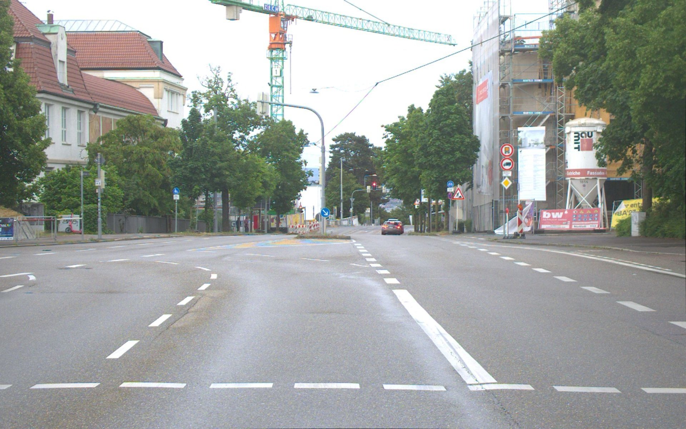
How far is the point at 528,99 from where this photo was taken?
255ft

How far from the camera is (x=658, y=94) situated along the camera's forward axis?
3854 cm

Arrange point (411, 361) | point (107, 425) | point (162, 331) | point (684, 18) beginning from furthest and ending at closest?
point (684, 18) → point (162, 331) → point (411, 361) → point (107, 425)

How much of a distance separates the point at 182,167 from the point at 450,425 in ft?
231

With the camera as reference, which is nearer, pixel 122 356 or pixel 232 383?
pixel 232 383

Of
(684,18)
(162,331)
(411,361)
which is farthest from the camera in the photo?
(684,18)

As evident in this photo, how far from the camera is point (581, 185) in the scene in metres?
71.2

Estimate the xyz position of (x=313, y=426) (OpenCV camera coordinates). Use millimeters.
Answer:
(-183, 1449, 8260)

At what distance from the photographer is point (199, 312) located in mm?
16433

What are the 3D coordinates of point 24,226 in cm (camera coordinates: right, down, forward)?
(-1243, 62, 4807)

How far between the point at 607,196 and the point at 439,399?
64.3 m

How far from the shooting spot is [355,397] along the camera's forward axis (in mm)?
9480

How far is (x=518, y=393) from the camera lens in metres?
9.75

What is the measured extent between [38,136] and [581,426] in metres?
54.7

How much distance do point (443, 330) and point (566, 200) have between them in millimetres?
63312

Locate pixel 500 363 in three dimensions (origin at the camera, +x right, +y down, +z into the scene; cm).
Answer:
(148, 141, 1135)

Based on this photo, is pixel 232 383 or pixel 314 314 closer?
pixel 232 383

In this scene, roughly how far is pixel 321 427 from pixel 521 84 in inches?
2840

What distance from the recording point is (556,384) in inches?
405

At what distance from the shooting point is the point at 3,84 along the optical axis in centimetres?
5809

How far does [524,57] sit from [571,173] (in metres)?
8.54

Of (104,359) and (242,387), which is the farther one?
(104,359)

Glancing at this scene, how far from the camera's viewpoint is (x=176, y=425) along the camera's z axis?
26.6 feet
